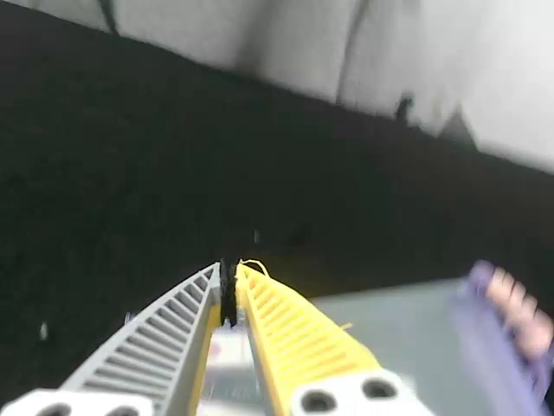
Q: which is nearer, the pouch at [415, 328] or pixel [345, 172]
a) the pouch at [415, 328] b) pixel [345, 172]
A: a
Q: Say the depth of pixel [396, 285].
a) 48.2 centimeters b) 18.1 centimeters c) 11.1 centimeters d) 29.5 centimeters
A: d
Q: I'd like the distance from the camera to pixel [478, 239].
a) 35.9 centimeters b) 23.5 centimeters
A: a
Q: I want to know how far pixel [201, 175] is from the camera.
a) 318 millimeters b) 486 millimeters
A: a
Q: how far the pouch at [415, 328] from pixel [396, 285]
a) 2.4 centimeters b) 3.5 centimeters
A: b
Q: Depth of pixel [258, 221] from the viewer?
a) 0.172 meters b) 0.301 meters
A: b
